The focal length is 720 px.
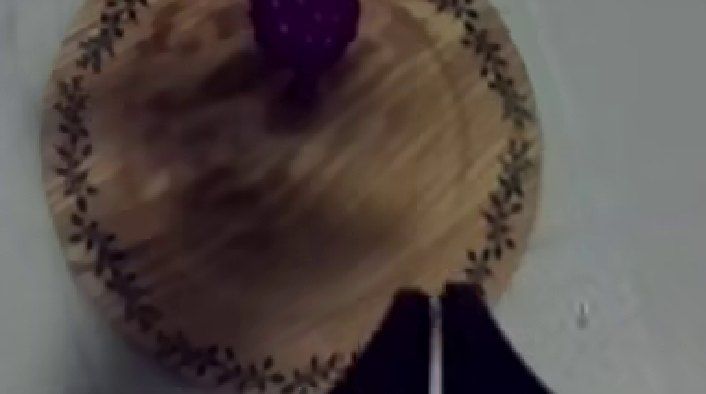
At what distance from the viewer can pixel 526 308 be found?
17.43 inches

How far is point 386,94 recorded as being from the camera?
438 mm

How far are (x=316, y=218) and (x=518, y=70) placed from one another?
16.1 cm

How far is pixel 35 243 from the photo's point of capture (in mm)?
386

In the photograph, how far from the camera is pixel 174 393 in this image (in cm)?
39.5

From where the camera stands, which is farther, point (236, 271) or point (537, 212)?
point (537, 212)

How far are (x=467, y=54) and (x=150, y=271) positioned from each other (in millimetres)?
236

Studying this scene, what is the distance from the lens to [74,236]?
0.386m

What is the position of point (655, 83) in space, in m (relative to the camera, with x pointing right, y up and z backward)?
(0.217, 0.081, -0.480)

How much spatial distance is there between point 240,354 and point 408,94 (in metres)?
0.187

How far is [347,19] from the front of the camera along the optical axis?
398mm

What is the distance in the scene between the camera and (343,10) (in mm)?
395

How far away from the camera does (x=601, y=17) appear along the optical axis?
476 mm

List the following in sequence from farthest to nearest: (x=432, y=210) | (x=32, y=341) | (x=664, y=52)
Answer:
(x=664, y=52) > (x=432, y=210) > (x=32, y=341)

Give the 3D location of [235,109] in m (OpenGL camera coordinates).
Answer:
(-0.070, 0.051, -0.420)

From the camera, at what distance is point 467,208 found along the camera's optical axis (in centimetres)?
43.5

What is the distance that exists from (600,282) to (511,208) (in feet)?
0.278

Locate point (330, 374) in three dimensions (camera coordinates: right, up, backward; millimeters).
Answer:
(-14, -102, -405)

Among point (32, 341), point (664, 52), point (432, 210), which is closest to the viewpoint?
point (32, 341)

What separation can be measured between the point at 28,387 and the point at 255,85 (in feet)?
0.741

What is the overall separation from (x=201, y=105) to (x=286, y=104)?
0.051 meters

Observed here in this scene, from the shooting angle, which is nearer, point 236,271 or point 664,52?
point 236,271

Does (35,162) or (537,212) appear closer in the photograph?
(35,162)
